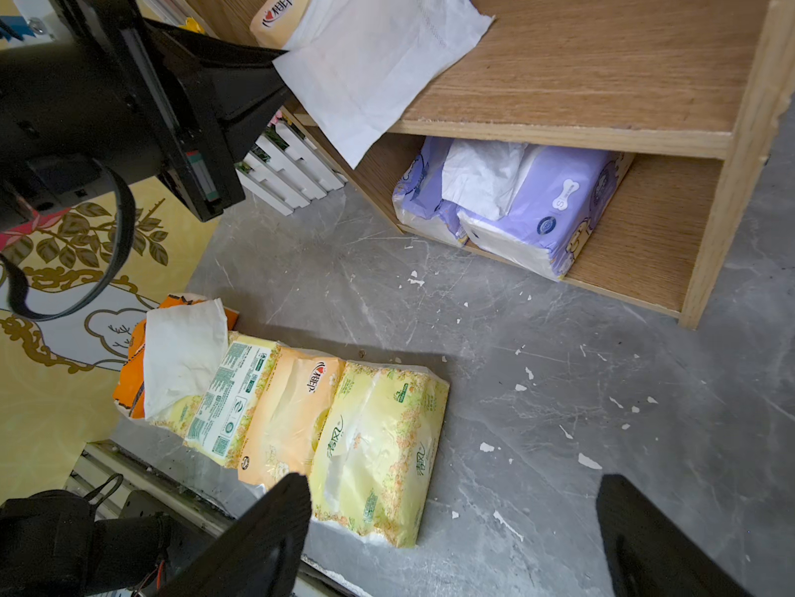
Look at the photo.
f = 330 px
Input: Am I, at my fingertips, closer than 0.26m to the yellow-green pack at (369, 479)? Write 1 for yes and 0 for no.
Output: 1
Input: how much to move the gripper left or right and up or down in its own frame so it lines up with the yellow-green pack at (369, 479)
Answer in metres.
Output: left 0.061, down 0.140
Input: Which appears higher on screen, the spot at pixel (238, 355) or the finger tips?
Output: the spot at pixel (238, 355)
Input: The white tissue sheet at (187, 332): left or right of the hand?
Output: left
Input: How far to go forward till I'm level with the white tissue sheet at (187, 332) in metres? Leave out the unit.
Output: 0.276
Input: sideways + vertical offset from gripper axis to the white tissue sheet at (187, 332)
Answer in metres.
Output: left 0.315, down 0.123
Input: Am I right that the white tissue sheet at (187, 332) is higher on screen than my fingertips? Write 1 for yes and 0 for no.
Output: 1
